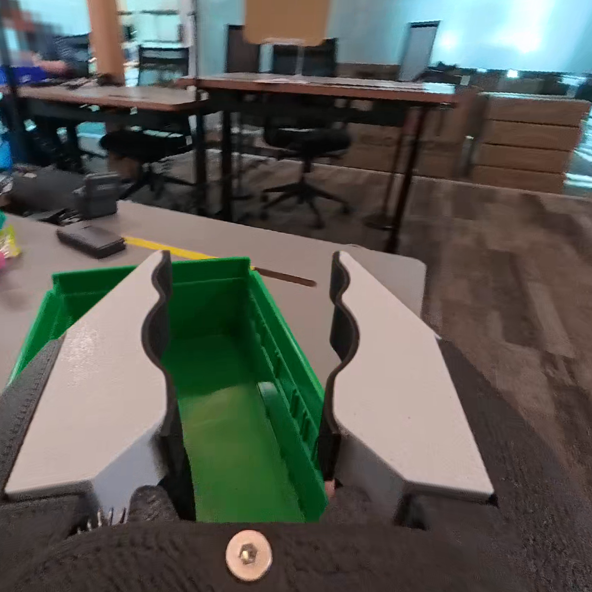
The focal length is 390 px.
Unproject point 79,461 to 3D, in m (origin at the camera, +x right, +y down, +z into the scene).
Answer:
(-0.037, 0.028, 0.062)

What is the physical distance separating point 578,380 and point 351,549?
5.974 ft

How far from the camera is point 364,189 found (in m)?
3.428

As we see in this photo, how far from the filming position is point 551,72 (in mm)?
3246

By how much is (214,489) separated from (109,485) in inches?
11.07

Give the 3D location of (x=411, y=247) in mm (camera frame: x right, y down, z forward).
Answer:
(673, -303, 2452)

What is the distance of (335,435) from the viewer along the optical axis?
7.3 centimetres

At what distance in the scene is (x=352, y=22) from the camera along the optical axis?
336.3cm

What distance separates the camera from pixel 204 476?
318mm

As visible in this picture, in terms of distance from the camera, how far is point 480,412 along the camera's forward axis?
7.9 cm

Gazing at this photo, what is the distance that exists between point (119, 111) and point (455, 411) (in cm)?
240.4

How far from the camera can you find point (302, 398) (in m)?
0.299

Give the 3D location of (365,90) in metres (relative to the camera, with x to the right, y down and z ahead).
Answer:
(0.258, -0.815, 1.550)

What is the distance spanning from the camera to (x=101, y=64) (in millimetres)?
2717

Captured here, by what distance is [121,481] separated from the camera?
6.3cm
